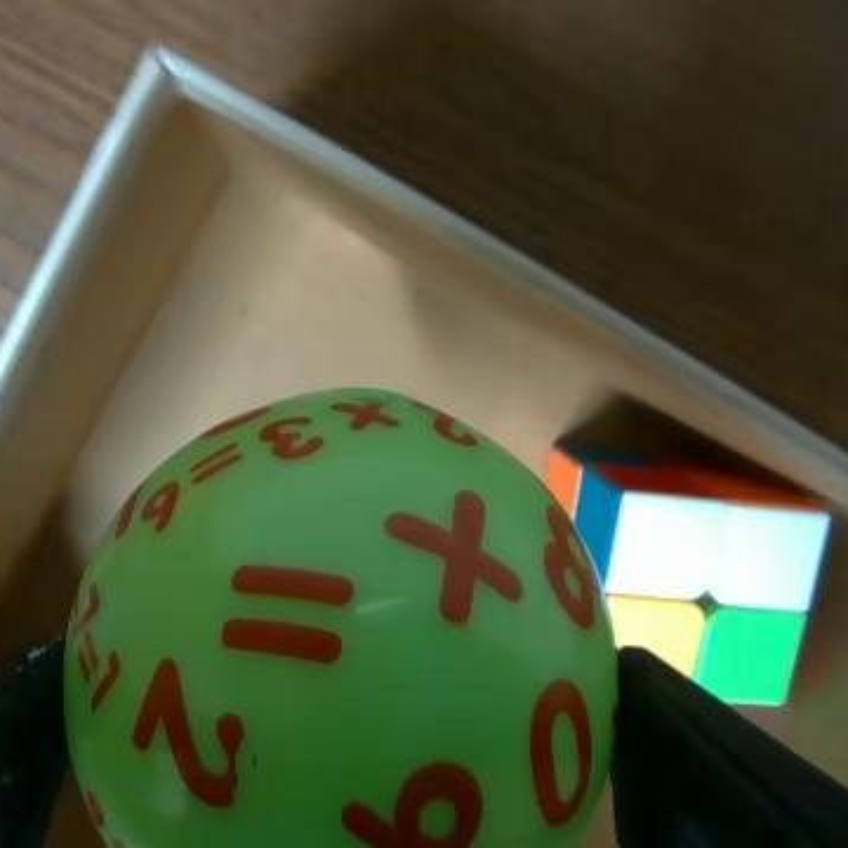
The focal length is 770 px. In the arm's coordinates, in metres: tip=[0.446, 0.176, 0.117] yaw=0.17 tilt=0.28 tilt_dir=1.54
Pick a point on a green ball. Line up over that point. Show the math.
Green ball: pixel (338, 658)
Spot straight below the gripper: (332, 701)
Error right in the picture ≈ -0.001 m
Error up in the picture ≈ 0.017 m
Picture right, in the arm's axes = (cos(yaw), sin(yaw)) = (cos(0.17), sin(0.17)) = (0.986, 0.169)
Picture up, in the arm's axes = (-sin(yaw), cos(yaw)) = (-0.169, 0.986)
Move = error right × picture right + error up × picture up = -0.001 × (0.986, 0.169) + 0.017 × (-0.169, 0.986) = (-0.004, 0.017) m
Target = tip + move = (0.446, 0.176) + (-0.004, 0.017) = (0.442, 0.193) m
Distance to move = √((-0.004)² + 0.017²) = 0.017 m
Lined up already (within 0.02 m)? 0.017 < 0.02, so yes
